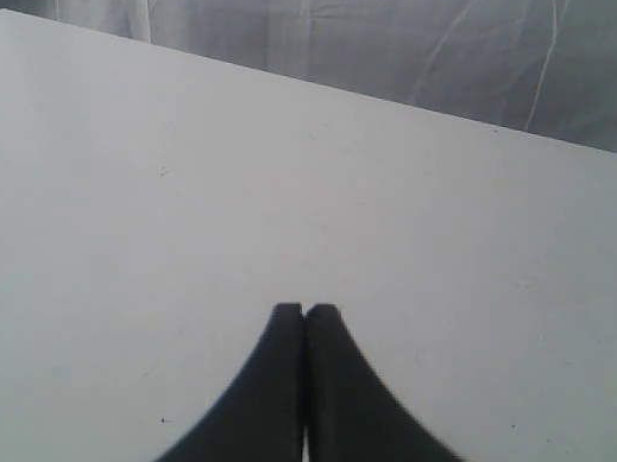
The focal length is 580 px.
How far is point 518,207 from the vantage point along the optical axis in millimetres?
526

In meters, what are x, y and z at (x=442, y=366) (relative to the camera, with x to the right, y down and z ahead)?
(0.080, 0.081, 0.361)

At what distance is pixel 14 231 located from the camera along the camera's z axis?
41.3 cm

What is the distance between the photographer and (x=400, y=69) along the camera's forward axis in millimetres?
800

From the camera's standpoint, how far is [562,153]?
626 millimetres

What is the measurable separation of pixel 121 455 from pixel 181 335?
0.08 meters

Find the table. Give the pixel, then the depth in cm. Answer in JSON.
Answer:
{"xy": [99, 169], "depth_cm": 49.3}

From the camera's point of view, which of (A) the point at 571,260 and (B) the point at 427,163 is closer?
(A) the point at 571,260

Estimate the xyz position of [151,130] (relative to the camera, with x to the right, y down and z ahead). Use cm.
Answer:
(-15.3, -9.9, 56.3)

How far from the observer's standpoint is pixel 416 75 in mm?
797

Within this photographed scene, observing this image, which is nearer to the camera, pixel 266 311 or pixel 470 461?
pixel 470 461

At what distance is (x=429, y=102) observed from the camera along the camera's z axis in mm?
810

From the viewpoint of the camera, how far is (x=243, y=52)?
2.804 ft

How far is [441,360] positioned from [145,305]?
18.6cm

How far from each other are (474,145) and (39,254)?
0.43 metres

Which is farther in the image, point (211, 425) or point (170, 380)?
point (170, 380)

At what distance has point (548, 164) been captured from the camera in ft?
1.97

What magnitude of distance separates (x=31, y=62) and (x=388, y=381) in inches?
21.88
